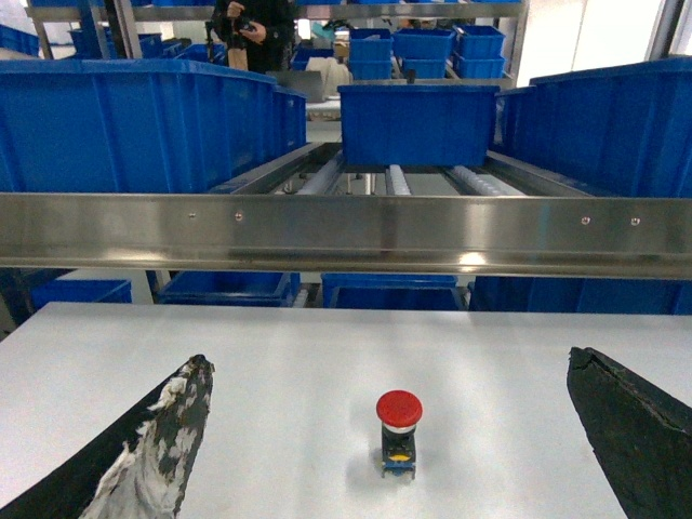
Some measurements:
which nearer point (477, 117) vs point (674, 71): Point (674, 71).
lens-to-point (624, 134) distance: 56.2 cm.
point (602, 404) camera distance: 9.0 cm.
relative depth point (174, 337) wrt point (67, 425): 11.7 cm.
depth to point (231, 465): 39.8 cm.
